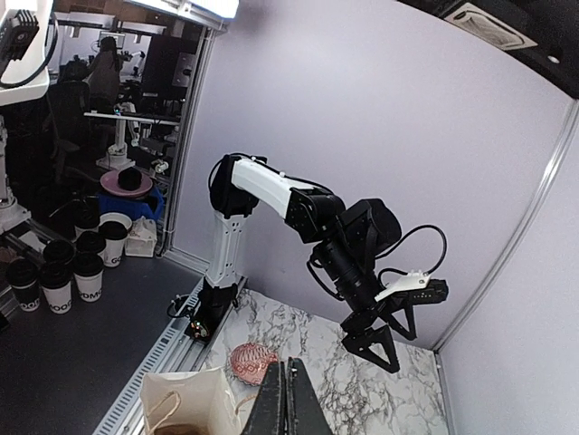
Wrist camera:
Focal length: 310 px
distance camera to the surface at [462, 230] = 82.0 cm
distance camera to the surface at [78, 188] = 200.0 cm
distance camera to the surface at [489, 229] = 80.1 cm
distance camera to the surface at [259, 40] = 72.5 cm
